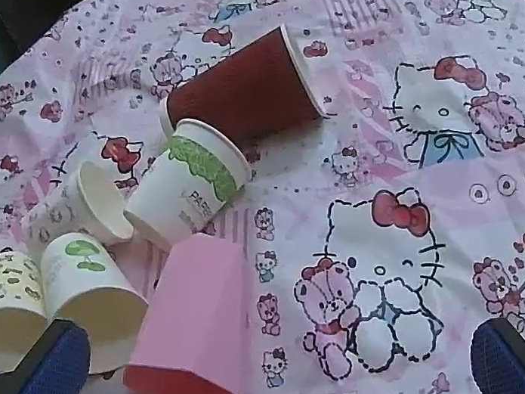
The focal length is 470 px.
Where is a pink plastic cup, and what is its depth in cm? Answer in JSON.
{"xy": [191, 351], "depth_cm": 22.4}
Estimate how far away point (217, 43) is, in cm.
55.5
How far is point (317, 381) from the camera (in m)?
0.253
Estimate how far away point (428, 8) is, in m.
0.481
